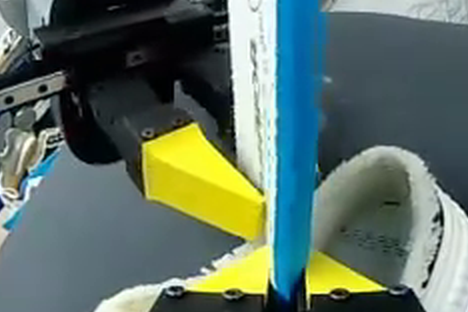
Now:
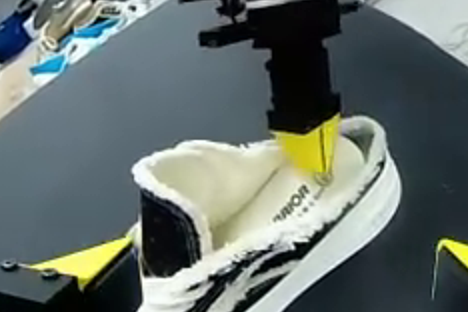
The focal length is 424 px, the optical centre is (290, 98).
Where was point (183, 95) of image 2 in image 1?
[131, 206]
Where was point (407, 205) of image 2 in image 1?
out of view
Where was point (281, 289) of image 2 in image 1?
out of view
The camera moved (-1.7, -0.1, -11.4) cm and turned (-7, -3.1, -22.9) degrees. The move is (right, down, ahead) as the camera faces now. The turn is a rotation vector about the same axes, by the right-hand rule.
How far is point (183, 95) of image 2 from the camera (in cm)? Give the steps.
Same point in image 1: (131, 206)
Lens distortion: too large to triangulate
Depth ≈ 48.1 cm
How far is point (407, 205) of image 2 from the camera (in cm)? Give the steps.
Same point in image 1: out of view, so can't triangulate
Depth ≈ 28.1 cm
